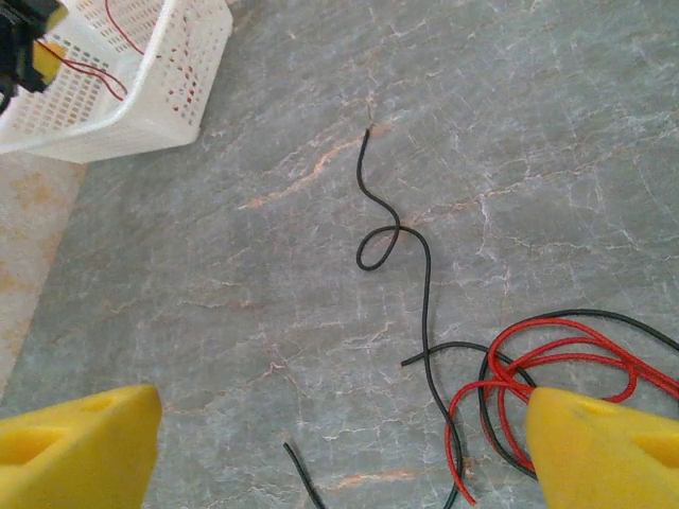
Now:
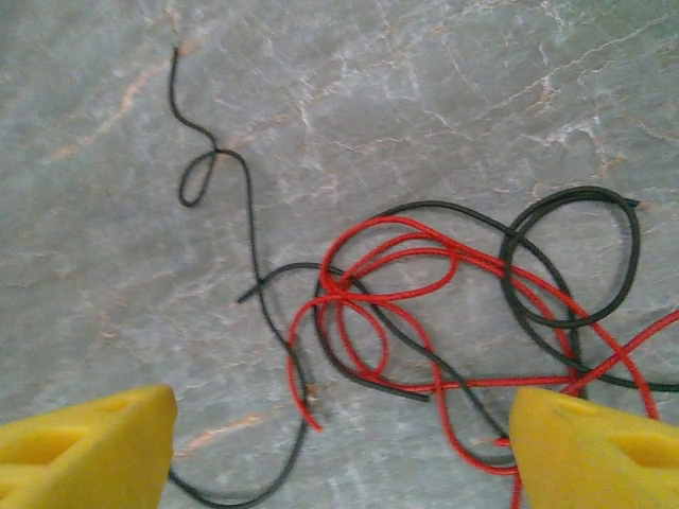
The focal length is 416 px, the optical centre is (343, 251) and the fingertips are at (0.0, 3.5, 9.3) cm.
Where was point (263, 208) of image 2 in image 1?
[435, 285]
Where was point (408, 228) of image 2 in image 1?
[582, 333]
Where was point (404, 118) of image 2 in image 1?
[586, 227]
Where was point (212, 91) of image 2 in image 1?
[397, 172]
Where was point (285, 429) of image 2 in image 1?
[434, 493]
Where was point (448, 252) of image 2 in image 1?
[624, 365]
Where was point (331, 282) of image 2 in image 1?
[499, 368]
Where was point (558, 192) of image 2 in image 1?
out of view
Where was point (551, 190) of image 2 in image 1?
out of view
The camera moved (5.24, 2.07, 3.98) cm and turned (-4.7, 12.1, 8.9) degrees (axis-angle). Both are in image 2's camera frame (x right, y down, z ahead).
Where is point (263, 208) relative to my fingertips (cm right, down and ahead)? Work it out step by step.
Same point in image 1: (435, 285)
Lens distortion: small
Without the rotation = (435, 285) rotated by (4.7, -12.1, -8.9) degrees = (347, 243)
Shift in x = 347 - 263 = 84 px
Pixels from centre = 347 - 343 = 4 px
Depth = (focal length · move right - pixels from centre · move ahead) / shift = (416 · 5.24 - 4 · 3.98) / 84 = (2179.84 - 15.92) / 84 = 2163.92 / 84 = 25.8 cm
Right of the camera = (x - centre x) · depth / focal length = (263 - 343) · 25.8 / 416 = -5.0 cm
Down from the camera = (y - centre y) · depth / focal length = (208 - 251) · 25.8 / 416 = -2.7 cm
Offset = (right, down, depth) - fingertips = (-5.0, -2.7, 25.8) - (0.0, 3.5, 9.3) = (-5.0, -6.2, 16.5) cm
Would the fingertips close on that exact spot? no
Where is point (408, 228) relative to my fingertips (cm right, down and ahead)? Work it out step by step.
Same point in image 1: (582, 333)
Lens distortion: small
Without the rotation = (582, 333) rotated by (4.7, -12.1, -8.9) degrees = (481, 265)
Shift in x = 481 - 408 = 73 px
Pixels from centre = 481 - 343 = 138 px
Depth = (focal length · move right - pixels from centre · move ahead) / shift = (416 · 5.24 - 138 · 3.98) / 73 = (2179.84 - 549.24) / 73 = 1630.6 / 73 = 22.3 cm
Right of the camera = (x - centre x) · depth / focal length = (408 - 343) · 22.3 / 416 = 3.5 cm
Down from the camera = (y - centre y) · depth / focal length = (228 - 251) · 22.3 / 416 = -1.2 cm
Offset = (right, down, depth) - fingertips = (3.5, -1.2, 22.3) - (0.0, 3.5, 9.3) = (3.5, -4.7, 13.0) cm
Would the fingertips close on that exact spot? no
